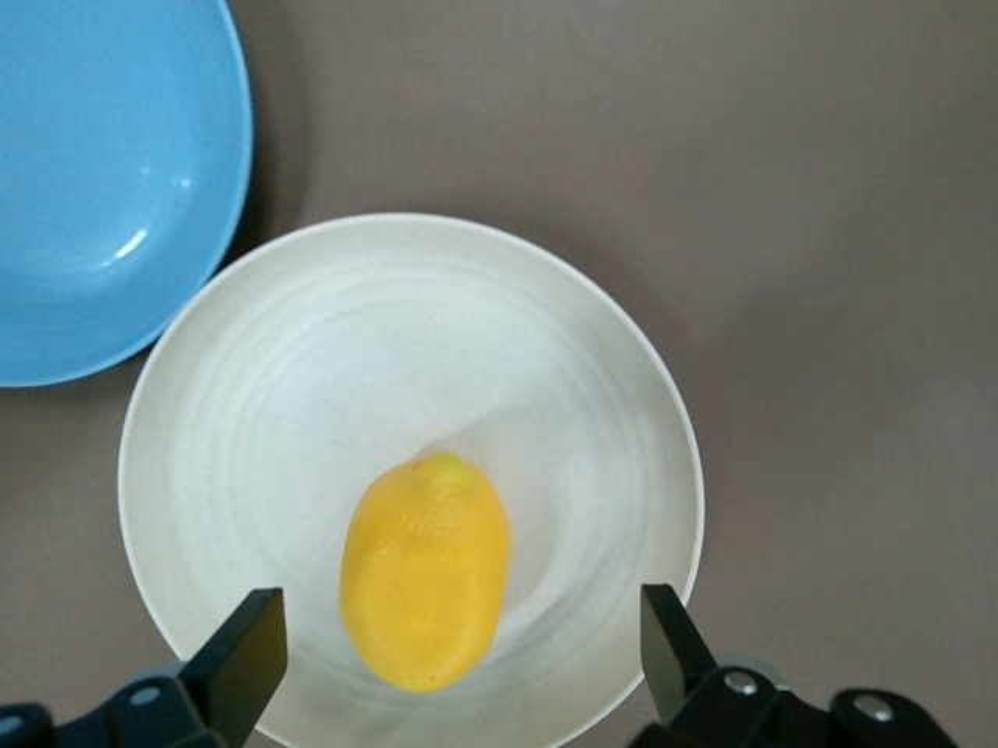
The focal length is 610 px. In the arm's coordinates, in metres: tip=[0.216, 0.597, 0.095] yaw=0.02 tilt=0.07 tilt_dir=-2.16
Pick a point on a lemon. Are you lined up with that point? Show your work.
Lemon: pixel (424, 568)
Where the gripper would land: (472, 542)
Gap right in the picture ≈ -0.014 m
Gap up in the picture ≈ -0.005 m
Picture right, in the arm's axes = (cos(yaw), sin(yaw)) = (cos(0.02), sin(0.02)) = (1.000, 0.020)
Picture up, in the arm's axes = (-sin(yaw), cos(yaw)) = (-0.020, 1.000)
Move = gap right * picture right + gap up * picture up = -0.014 * (1.000, 0.020) + (-0.005) * (-0.020, 1.000) = (-0.014, -0.005) m
Target = tip + move = (0.216, 0.597) + (-0.014, -0.005) = (0.202, 0.592) m
Distance to move = sqrt((-0.014)^2 + (-0.005)^2) = 0.015 m
Lined up (within 0.02 m)? 0.015 < 0.02, so yes
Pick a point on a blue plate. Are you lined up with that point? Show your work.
Blue plate: pixel (127, 116)
Where the gripper would land: (472, 542)
Gap right in the picture ≈ -0.132 m
Gap up in the picture ≈ 0.147 m
Picture right, in the arm's axes = (cos(yaw), sin(yaw)) = (cos(0.02), sin(0.02)) = (1.000, 0.020)
Picture up, in the arm's axes = (-sin(yaw), cos(yaw)) = (-0.020, 1.000)
Move = gap right * picture right + gap up * picture up = -0.132 * (1.000, 0.020) + 0.147 * (-0.020, 1.000) = (-0.135, 0.144) m
Target = tip + move = (0.216, 0.597) + (-0.135, 0.144) = (0.081, 0.741) m
Distance to move = sqrt((-0.135)^2 + 0.144^2) = 0.197 m
Lined up (within 0.02 m)? 0.197 >= 0.02, so no
